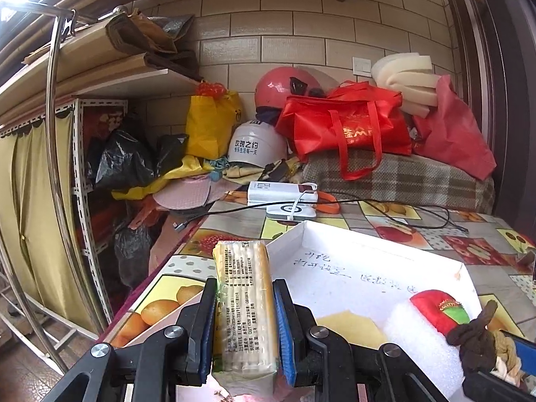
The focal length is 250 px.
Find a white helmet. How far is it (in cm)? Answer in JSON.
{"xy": [255, 143], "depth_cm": 76.7}
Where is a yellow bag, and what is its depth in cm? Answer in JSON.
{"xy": [213, 120], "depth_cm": 73.9}
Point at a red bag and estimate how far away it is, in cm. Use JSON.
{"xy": [360, 114], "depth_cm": 59.0}
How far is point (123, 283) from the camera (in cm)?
92.5
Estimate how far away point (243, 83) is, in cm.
91.1
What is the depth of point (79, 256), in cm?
78.0
